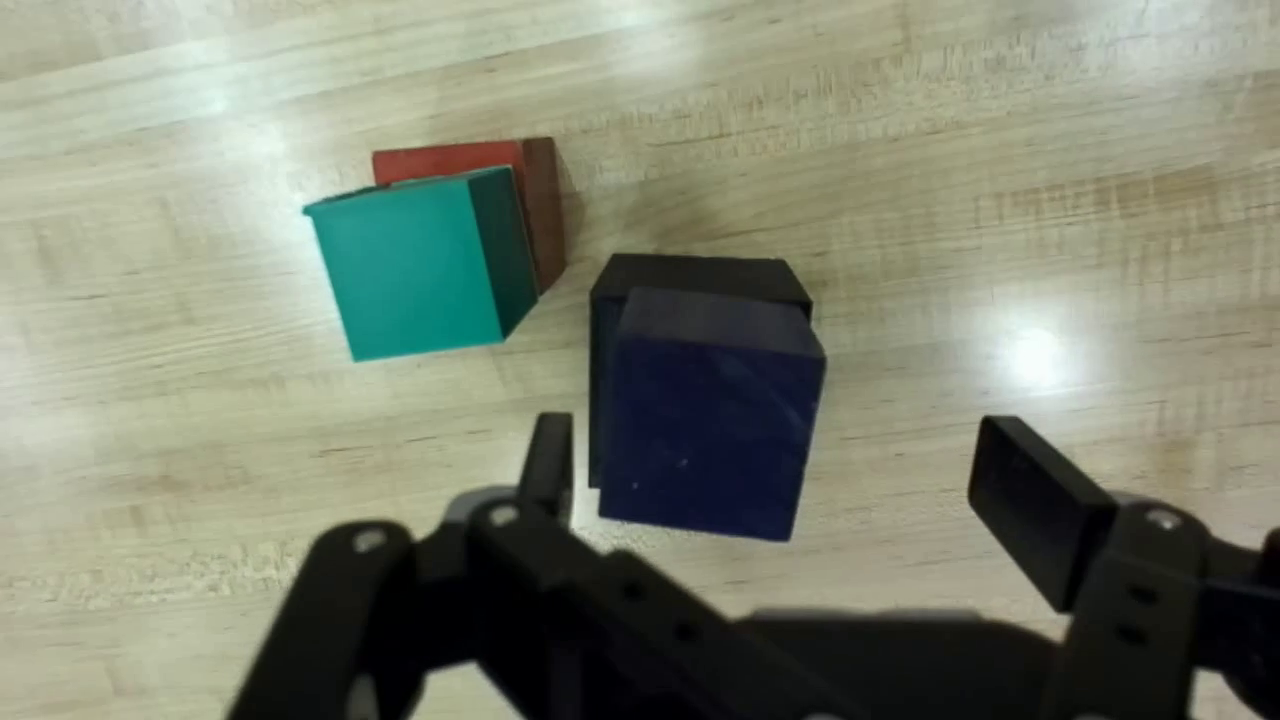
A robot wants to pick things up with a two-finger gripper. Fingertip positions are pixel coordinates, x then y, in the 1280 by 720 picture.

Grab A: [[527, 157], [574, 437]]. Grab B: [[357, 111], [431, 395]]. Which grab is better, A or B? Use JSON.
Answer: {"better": "B", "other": "blocked"}

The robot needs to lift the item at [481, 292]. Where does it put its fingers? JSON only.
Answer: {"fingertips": [[437, 121], [452, 372]]}

